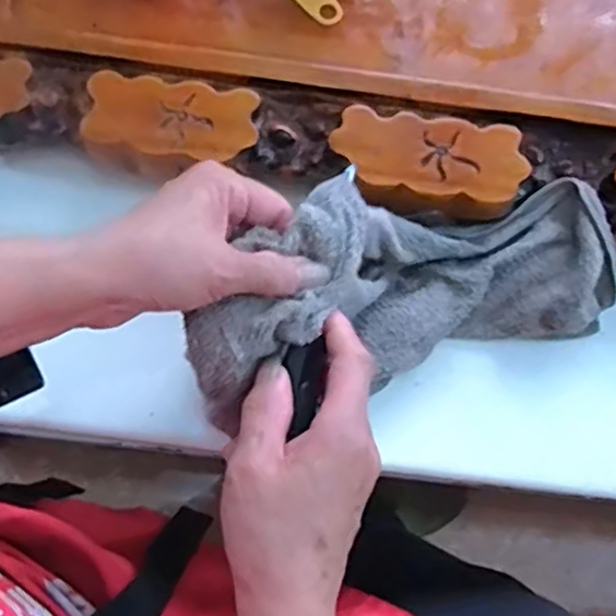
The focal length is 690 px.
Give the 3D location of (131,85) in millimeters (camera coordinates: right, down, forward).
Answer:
(-112, -140, 425)

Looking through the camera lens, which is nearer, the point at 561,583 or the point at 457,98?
the point at 457,98

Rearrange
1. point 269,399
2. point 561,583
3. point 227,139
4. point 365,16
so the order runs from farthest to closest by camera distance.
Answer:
point 561,583
point 365,16
point 227,139
point 269,399

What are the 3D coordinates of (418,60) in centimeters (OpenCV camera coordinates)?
(7.1, -16.3, 46.3)

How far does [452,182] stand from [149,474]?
55.2 cm

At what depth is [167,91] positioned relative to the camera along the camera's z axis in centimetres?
42.7

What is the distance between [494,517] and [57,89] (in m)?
0.72

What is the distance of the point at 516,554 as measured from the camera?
876 mm

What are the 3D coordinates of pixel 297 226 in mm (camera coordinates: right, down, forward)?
(-6, -40, 344)

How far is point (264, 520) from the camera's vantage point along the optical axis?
297 millimetres

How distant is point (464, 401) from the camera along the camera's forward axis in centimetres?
45.2

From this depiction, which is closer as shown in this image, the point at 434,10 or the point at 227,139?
the point at 227,139

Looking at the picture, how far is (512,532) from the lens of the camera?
0.88m

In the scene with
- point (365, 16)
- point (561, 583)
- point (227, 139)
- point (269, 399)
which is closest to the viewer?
point (269, 399)

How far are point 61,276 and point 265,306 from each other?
0.336ft

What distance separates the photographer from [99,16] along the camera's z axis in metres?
0.44

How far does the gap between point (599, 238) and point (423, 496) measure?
452mm

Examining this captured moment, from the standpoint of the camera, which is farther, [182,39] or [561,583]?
[561,583]

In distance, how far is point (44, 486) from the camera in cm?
51.8

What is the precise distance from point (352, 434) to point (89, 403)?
0.625 ft

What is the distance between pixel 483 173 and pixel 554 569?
2.070ft

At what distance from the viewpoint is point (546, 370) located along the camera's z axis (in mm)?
467

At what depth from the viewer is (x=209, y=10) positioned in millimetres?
453
